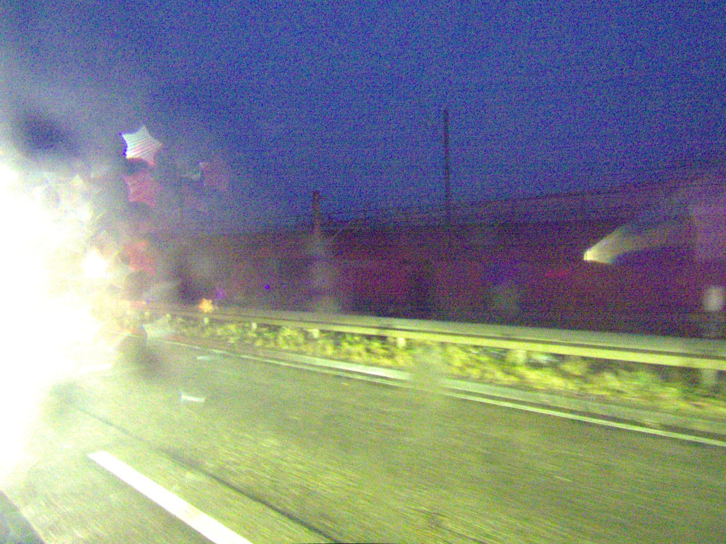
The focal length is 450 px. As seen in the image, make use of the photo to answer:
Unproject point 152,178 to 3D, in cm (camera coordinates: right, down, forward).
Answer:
(-2002, -860, 4242)

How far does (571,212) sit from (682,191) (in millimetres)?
4562

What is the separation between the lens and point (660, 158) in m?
20.2

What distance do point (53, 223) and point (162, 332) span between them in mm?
8890

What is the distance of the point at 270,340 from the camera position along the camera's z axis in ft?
29.0

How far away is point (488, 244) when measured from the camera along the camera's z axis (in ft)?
58.4

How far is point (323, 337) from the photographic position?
8.94m

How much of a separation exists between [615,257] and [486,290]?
32.7ft

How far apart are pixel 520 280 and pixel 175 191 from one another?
34.5 metres

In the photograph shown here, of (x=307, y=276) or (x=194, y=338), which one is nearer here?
(x=194, y=338)

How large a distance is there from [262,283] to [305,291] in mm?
4791

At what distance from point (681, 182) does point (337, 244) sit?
15.6 metres

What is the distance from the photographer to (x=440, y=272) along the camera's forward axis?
93.1ft

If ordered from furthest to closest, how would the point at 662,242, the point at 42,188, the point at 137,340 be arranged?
the point at 42,188, the point at 662,242, the point at 137,340

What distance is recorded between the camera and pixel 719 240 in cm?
1320

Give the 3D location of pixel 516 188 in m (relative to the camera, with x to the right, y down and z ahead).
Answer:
(8.25, -4.37, 24.68)

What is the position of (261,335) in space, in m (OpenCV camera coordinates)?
(-2.12, 1.28, 9.37)

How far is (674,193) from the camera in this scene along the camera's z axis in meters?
20.1

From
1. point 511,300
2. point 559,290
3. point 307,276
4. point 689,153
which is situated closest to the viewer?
point 689,153

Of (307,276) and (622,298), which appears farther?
(307,276)

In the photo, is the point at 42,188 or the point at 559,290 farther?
the point at 559,290

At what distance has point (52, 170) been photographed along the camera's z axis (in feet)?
52.6

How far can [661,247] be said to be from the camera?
1502 cm
